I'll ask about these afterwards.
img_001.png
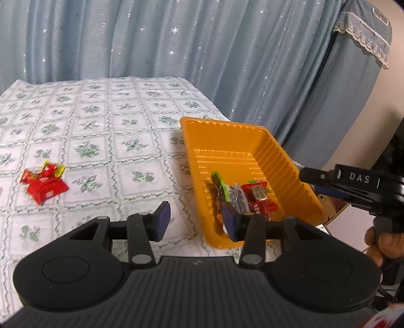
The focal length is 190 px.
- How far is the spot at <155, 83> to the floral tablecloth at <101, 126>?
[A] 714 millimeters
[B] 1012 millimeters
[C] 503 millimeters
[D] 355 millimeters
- [D]
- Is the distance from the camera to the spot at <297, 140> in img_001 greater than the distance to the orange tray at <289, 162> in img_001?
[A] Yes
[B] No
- [A]
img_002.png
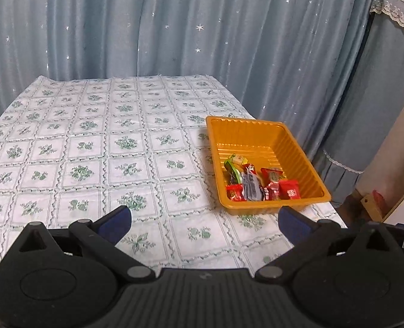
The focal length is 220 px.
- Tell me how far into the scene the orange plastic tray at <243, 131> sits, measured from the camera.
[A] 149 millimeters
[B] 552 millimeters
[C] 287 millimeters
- [B]
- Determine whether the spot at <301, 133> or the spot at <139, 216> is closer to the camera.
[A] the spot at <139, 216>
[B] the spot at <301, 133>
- [A]
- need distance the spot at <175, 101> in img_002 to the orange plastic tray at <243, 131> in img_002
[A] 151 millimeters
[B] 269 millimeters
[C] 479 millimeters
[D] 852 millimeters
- [B]
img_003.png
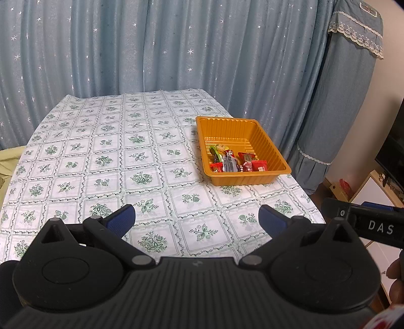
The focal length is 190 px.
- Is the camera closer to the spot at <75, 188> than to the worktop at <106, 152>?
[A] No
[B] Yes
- [B]
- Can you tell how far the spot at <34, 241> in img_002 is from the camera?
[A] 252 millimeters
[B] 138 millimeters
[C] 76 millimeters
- [C]
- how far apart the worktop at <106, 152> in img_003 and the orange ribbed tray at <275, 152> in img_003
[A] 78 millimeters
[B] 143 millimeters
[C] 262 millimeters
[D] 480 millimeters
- [D]
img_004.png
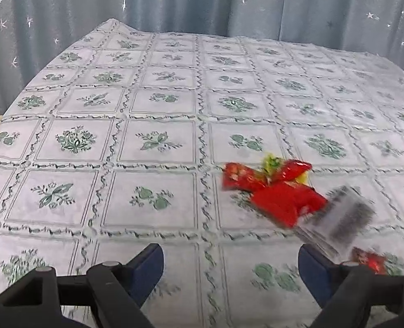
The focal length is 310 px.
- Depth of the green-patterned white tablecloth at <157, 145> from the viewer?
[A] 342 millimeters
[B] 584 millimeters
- [A]
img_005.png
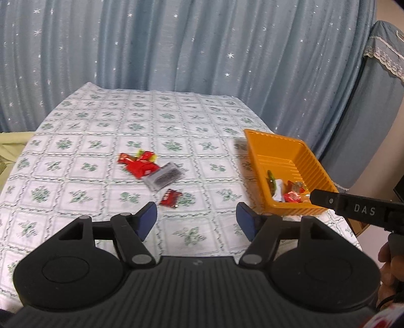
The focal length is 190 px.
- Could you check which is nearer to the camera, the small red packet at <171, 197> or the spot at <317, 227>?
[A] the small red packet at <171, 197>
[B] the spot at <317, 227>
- [B]
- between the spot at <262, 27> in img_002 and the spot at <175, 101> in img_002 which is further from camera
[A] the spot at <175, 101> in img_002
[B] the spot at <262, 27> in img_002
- [B]
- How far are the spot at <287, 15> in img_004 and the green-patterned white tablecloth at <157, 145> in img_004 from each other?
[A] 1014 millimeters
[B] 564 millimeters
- [B]
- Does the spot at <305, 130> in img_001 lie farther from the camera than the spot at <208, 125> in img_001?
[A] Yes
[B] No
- [A]
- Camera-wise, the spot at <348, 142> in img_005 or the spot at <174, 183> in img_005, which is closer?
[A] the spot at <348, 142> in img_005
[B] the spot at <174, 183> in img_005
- [B]
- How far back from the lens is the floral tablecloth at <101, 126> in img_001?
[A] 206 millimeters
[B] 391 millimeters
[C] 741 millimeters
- [B]
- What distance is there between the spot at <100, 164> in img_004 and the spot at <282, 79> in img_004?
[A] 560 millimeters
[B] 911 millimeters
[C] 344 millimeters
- [C]
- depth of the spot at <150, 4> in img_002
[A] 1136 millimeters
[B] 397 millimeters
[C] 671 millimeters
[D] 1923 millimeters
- [C]
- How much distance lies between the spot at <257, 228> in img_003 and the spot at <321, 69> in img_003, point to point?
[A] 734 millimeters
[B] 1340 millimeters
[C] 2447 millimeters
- [B]
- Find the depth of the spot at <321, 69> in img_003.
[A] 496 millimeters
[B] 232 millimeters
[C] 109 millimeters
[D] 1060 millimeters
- [D]
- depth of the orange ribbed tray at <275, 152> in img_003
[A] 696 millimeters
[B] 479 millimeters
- [B]
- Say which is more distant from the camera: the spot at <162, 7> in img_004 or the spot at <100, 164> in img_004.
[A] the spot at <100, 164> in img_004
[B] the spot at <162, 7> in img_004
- [B]
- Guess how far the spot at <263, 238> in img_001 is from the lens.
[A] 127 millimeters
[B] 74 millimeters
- [B]
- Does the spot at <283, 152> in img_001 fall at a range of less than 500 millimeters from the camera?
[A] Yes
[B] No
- [A]
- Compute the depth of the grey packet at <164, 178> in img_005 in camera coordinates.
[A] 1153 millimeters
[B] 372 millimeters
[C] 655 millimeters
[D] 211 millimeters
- [B]
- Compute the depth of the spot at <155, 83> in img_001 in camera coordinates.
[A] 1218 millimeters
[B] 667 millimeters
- [B]
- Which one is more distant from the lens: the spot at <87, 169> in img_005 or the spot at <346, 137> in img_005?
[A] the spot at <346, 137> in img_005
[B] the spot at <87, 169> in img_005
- [A]
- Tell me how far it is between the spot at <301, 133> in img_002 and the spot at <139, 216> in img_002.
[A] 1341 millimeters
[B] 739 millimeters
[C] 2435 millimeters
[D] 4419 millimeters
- [A]
